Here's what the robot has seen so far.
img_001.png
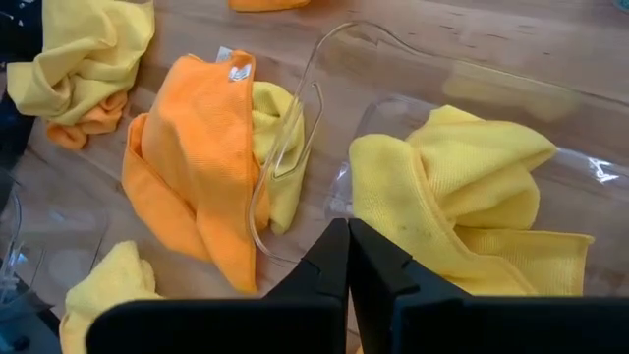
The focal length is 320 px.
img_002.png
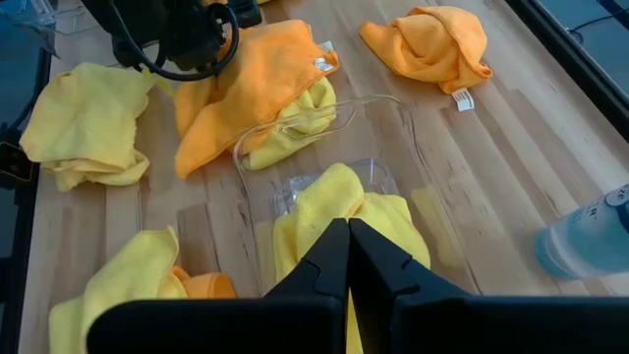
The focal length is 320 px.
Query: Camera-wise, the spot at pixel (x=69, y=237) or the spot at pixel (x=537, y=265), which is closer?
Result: The spot at pixel (x=537, y=265)
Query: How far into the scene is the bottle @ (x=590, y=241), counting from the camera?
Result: 254 mm
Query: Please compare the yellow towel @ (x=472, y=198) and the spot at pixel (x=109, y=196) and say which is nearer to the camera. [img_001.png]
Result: The yellow towel @ (x=472, y=198)
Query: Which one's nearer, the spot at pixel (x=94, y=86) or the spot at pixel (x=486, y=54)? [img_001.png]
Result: The spot at pixel (x=486, y=54)
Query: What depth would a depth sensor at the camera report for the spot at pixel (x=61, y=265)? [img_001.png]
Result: 476 mm
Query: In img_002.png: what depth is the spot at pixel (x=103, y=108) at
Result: 388 mm
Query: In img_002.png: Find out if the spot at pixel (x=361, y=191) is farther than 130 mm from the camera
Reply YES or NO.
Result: YES
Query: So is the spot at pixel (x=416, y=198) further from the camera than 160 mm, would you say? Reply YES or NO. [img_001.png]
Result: YES
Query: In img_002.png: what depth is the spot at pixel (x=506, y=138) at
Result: 394 mm
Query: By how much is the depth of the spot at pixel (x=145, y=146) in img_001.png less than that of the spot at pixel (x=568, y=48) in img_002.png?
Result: 56 mm
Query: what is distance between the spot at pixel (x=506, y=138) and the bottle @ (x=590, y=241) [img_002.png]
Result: 173 mm
